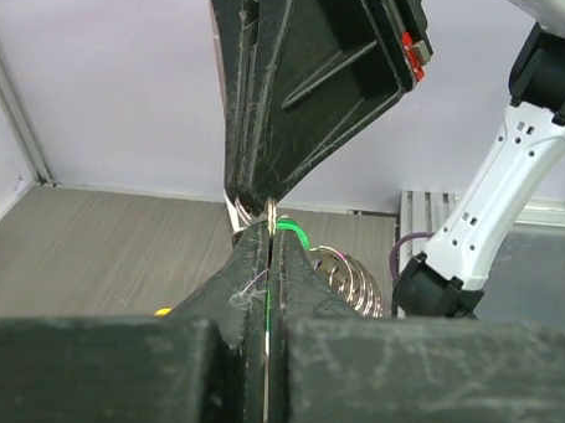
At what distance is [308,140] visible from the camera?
0.563 ft

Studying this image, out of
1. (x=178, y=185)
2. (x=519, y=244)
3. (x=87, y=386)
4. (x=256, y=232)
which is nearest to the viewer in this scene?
(x=87, y=386)

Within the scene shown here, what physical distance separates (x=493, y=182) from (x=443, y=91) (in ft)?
0.916

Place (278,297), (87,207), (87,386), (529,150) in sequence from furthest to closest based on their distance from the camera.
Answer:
1. (87,207)
2. (529,150)
3. (278,297)
4. (87,386)

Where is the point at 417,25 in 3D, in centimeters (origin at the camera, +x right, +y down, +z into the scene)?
(5.2, -7.2, 18.4)

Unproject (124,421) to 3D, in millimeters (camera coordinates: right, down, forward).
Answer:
(-10, 14, 32)

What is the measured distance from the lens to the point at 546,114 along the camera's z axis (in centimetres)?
45.3

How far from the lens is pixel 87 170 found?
3.162 feet

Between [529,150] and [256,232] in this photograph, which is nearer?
[256,232]

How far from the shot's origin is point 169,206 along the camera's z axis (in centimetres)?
87.0

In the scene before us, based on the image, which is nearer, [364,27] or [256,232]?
[256,232]

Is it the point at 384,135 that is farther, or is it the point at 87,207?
the point at 87,207

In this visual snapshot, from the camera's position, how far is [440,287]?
1.706 ft

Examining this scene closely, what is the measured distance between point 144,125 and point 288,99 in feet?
2.469

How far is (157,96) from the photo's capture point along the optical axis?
0.819 meters

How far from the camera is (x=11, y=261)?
79.0 centimetres

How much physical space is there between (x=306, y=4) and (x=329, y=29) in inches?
0.56

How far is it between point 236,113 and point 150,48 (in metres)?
0.671

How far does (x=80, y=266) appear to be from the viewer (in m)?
0.774

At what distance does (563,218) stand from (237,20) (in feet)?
2.519

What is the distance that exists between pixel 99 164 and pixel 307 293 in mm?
934

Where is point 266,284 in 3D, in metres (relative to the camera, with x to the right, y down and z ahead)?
(-0.003, 0.015, 0.099)

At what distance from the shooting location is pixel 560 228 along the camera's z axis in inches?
30.26
